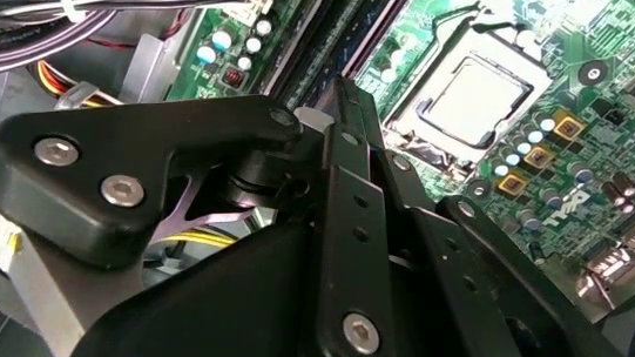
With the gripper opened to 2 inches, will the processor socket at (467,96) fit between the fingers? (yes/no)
no
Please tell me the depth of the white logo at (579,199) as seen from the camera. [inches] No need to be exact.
9 inches
